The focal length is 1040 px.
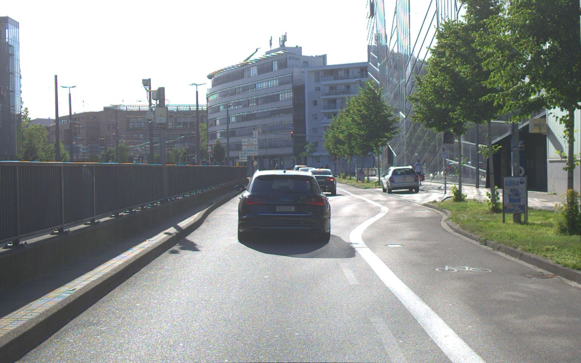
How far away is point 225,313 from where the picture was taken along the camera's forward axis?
10769 millimetres

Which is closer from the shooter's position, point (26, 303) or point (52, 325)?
point (52, 325)

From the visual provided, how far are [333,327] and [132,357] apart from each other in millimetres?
2267

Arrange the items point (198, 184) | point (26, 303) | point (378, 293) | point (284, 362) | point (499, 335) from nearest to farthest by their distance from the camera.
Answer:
1. point (284, 362)
2. point (499, 335)
3. point (26, 303)
4. point (378, 293)
5. point (198, 184)

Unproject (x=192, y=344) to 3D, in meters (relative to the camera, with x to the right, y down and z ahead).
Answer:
(-0.82, 1.41, 8.82)

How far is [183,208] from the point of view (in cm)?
2824

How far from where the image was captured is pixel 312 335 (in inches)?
371

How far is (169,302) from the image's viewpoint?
38.4ft

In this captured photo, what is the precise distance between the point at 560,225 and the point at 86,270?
1339cm

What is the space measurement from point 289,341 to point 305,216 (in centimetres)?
1052

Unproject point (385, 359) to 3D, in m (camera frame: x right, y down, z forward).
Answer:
(0.76, 1.43, 8.21)

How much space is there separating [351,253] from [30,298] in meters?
8.41

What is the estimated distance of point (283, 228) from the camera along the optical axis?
63.5 ft

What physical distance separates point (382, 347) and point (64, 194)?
698 cm

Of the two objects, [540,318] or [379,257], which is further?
[379,257]

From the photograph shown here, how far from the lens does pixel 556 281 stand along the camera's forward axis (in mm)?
14113

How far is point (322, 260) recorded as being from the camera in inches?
654

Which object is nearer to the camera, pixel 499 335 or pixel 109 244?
pixel 499 335

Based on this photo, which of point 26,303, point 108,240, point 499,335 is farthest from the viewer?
point 108,240

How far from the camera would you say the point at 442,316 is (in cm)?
1059

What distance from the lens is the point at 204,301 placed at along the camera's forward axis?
38.0ft

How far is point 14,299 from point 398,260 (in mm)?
7771

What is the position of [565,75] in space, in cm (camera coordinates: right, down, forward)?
(518, -190, 1942)
